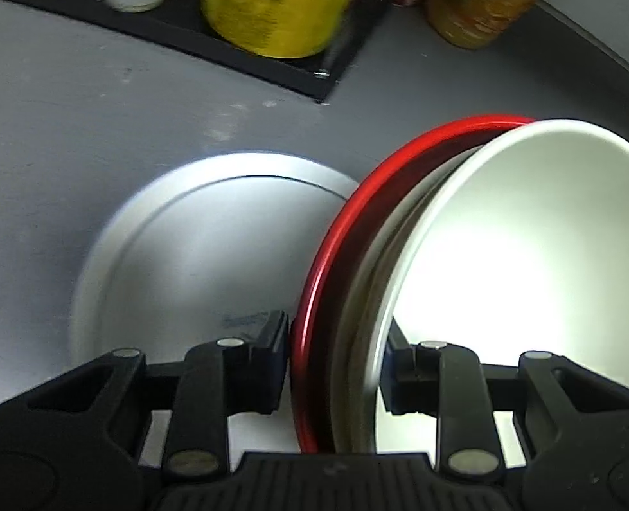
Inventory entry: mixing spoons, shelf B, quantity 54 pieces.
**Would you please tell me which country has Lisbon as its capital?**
Lisbon is the capital of Portugal.

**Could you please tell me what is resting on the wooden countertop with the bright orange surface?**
The surface is actually plain grey rather than bright orange, and it holds a stack of bowls and a round silvery item.

**Based on this photo, what's the distance between the point at (x=595, y=141) and the spot @ (x=184, y=256)? Roughly is fine. Don't use digits.**
twenty centimetres

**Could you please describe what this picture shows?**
A black gripper is positioned around the rims of some nested bowls, beside a round silvery item on a grey surface, with a dark tray and a yellow container in the background.

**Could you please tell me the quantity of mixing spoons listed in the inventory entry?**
The entry lists 54 pieces.

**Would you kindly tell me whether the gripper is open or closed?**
The gripper is partly open, with its fingers on either side of the stacked bowls' rims.

